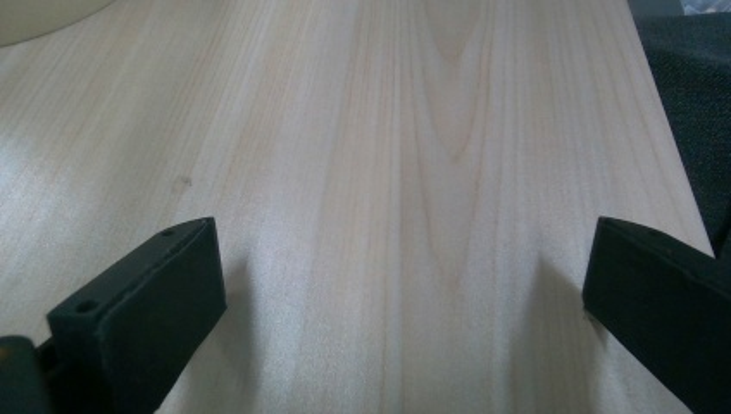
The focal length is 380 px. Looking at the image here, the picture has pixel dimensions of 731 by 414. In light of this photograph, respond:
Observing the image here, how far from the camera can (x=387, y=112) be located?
4.93 inches

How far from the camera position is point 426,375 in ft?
0.294

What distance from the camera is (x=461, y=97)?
0.128 metres

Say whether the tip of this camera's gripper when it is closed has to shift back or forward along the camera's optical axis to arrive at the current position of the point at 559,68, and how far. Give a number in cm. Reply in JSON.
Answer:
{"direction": "forward", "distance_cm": 2.1}

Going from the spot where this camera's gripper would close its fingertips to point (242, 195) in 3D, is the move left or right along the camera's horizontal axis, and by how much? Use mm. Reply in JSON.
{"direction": "left", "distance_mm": 46}

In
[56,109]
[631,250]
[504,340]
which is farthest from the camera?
[56,109]

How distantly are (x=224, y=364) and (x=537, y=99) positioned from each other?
0.126m

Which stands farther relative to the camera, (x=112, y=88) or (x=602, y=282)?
(x=112, y=88)

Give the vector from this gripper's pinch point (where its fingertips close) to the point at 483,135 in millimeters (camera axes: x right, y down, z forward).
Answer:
(29, -31, 8)

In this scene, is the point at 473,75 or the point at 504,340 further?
the point at 473,75

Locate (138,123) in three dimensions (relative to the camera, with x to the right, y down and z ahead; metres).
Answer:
(-0.075, -0.028, 0.123)

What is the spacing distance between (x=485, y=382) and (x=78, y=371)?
8.0 cm

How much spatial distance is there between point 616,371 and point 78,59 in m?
0.196

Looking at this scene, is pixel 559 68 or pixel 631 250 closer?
pixel 631 250

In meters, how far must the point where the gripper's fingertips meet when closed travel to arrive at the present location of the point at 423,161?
0.024

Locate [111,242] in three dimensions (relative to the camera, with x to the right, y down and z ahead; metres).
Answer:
(-0.071, 0.010, 0.104)

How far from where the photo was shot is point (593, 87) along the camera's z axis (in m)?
0.131

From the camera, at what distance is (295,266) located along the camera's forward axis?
10.1cm

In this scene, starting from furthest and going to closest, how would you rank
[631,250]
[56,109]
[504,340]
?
[56,109]
[504,340]
[631,250]

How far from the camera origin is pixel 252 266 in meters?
0.101

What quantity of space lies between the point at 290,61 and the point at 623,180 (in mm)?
117

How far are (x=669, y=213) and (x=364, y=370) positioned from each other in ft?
0.324

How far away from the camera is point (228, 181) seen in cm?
11.3

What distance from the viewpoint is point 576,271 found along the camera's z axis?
0.101 m

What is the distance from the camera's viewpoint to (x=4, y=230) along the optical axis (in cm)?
10.6

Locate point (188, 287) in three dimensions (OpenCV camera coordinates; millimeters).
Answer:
(-34, 15, 71)

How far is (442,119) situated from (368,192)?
3.7 centimetres
